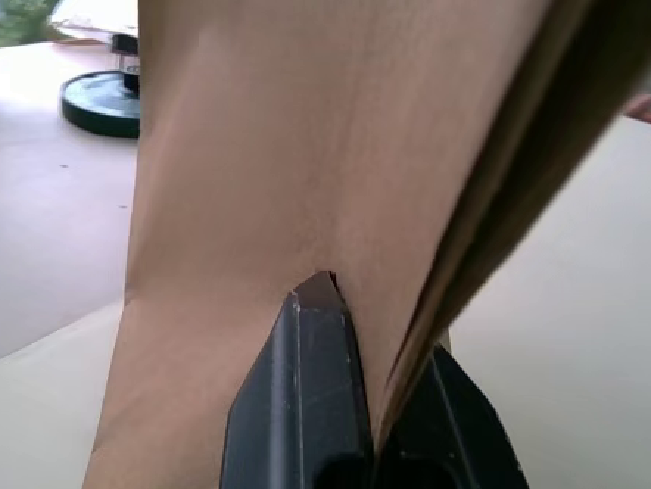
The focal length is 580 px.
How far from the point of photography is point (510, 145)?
0.065m

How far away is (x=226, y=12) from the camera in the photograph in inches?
5.21

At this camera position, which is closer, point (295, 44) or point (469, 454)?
point (469, 454)

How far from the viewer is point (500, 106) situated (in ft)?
0.211

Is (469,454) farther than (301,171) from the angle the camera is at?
No

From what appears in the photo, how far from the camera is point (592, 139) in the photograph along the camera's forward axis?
0.063 m

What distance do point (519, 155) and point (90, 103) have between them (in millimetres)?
407

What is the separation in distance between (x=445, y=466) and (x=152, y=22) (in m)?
0.148

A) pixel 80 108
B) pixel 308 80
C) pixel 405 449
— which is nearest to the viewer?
pixel 405 449

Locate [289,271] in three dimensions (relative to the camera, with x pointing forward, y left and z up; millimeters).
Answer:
(112, 7, -5)

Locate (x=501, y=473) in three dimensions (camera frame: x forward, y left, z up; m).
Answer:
(0.061, -0.018, -0.024)

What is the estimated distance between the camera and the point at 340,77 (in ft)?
0.321

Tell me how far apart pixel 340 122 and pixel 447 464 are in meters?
0.058

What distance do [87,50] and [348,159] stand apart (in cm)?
53.9

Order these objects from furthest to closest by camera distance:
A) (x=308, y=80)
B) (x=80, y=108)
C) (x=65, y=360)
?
(x=80, y=108) > (x=65, y=360) > (x=308, y=80)

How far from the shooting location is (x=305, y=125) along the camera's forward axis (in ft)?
0.364

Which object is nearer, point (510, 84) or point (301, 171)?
point (510, 84)

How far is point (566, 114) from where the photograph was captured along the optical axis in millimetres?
62

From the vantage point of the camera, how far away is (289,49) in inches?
4.43

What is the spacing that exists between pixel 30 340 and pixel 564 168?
214 millimetres

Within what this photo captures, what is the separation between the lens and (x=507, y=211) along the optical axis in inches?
2.71

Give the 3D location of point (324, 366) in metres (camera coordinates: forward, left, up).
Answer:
(0.068, 0.000, -0.014)

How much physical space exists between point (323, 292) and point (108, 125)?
1.208 ft
